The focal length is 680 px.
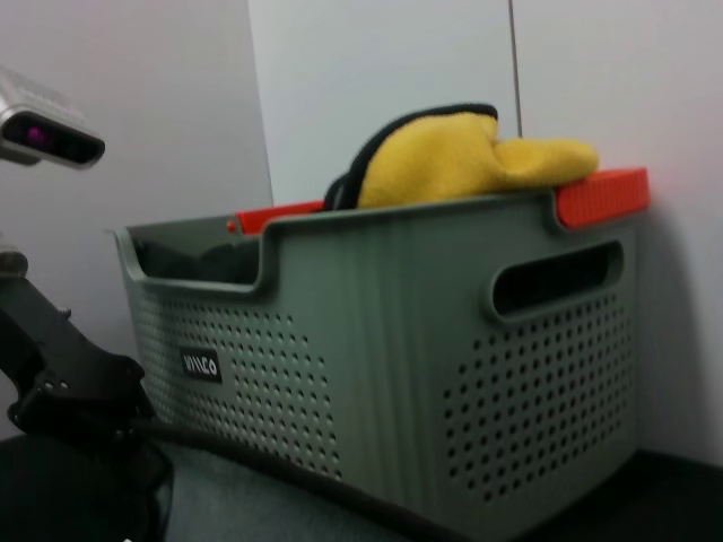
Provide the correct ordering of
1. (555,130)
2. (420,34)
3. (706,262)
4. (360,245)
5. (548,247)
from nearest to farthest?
(360,245), (548,247), (706,262), (555,130), (420,34)

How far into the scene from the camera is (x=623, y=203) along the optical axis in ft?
1.330

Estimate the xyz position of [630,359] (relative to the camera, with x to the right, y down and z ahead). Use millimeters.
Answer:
(170, 57, 447)

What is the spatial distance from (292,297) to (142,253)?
0.212 metres

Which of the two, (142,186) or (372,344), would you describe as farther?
(142,186)

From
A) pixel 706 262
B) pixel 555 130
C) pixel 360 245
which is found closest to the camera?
pixel 360 245

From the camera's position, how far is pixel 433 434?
33.3 centimetres

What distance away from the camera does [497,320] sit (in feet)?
1.110

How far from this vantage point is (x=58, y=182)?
69.5 cm

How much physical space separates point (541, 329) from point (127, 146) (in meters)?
0.541

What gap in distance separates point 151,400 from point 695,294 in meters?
0.402

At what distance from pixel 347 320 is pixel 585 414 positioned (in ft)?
0.555

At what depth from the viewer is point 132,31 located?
74.7cm

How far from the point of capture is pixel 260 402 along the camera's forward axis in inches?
15.66

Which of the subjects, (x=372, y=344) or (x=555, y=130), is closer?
(x=372, y=344)

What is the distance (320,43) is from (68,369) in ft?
1.606

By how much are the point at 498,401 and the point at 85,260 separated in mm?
515

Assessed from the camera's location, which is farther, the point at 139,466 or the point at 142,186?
the point at 142,186

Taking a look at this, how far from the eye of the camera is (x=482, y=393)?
0.347 meters

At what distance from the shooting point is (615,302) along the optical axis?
423mm

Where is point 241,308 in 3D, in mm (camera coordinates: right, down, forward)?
(-72, 21, 386)

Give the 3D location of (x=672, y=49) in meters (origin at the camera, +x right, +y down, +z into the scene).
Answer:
(0.194, -0.143, 0.441)

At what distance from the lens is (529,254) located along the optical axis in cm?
35.3
